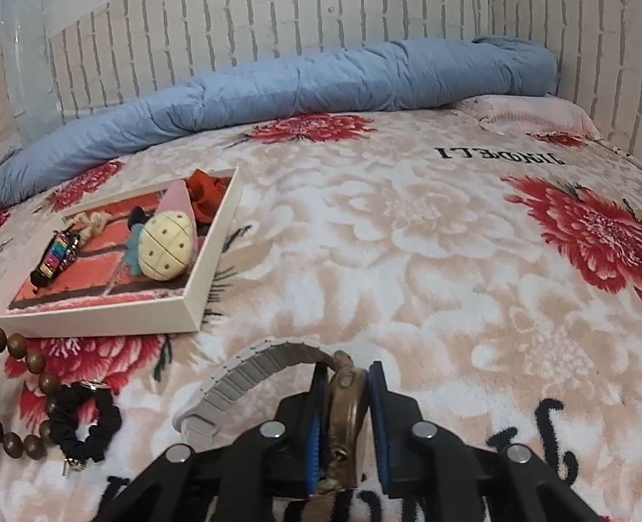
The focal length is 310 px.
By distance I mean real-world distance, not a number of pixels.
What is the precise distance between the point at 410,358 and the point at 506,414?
2.70 inches

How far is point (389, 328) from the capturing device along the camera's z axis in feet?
0.639

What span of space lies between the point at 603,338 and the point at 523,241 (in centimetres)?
12.6

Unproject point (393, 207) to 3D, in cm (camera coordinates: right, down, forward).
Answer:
(7.5, -5.6, 31.6)

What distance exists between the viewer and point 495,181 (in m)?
0.367

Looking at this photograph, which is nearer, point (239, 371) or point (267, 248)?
point (239, 371)

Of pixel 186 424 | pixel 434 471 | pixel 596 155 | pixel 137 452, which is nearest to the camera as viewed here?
pixel 434 471

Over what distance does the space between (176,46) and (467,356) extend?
4.279 feet

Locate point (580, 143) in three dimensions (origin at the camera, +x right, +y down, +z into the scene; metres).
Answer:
(0.653, -0.328, 0.554)

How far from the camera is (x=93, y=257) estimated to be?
0.308m

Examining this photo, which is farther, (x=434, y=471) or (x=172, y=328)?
(x=172, y=328)

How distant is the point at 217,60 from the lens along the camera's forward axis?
95.3 cm

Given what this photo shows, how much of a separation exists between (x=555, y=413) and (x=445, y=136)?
53.4cm

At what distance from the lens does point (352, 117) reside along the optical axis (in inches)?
26.20

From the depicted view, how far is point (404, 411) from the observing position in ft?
0.269

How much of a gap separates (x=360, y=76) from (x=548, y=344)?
2.373 ft

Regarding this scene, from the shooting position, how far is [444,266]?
237mm

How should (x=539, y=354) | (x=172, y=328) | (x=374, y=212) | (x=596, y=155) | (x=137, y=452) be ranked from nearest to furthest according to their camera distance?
1. (x=137, y=452)
2. (x=539, y=354)
3. (x=172, y=328)
4. (x=374, y=212)
5. (x=596, y=155)

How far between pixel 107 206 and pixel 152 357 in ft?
1.012

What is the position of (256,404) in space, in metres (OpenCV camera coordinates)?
(-0.039, 0.082, 0.165)

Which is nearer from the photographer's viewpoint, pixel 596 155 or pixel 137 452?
pixel 137 452

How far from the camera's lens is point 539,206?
1.026ft

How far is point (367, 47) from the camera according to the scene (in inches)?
29.24
